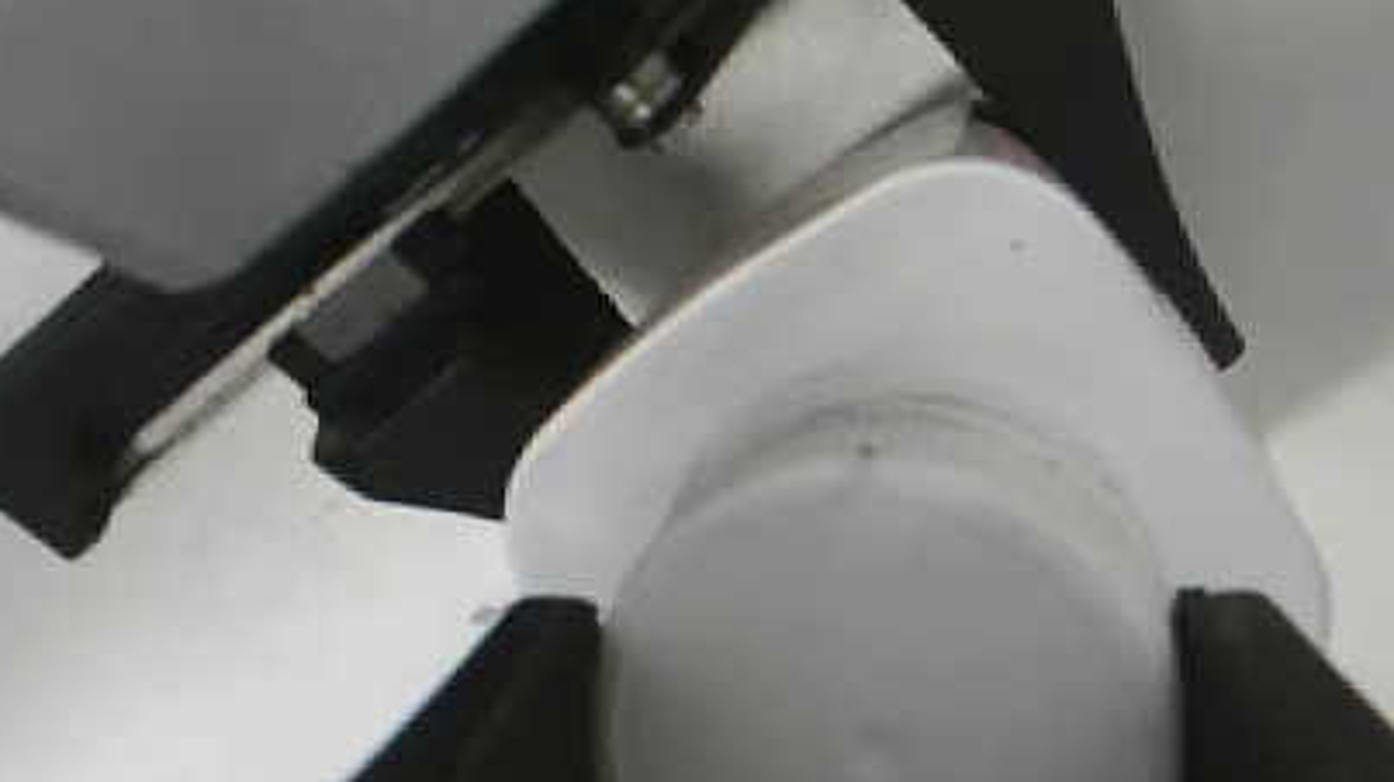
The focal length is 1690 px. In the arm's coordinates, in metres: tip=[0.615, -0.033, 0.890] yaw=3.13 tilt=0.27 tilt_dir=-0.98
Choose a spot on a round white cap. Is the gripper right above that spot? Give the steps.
Round white cap: at (883, 724)
Spot straight below the gripper: (892, 724)
Offset right in the picture ≈ 0.002 m
Offset up in the picture ≈ 0.006 m
Picture right, in the arm's axes = (cos(yaw), sin(yaw)) = (cos(3.13), sin(3.13)) = (-1.000, 0.012)
Picture up, in the arm's axes = (-sin(yaw), cos(yaw)) = (-0.012, -1.000)
Move = offset right × picture right + offset up × picture up = 0.002 × (-1.000, 0.012) + 0.006 × (-0.012, -1.000) = (-0.002, -0.006) m
New position = tip + move = (0.615, -0.033) + (-0.002, -0.006) = (0.613, -0.039) m
Length of the move = √((-0.002)² + (-0.006)²) = 0.006 m
Lined up (within 0.02 m)? 0.006 < 0.02, so yes
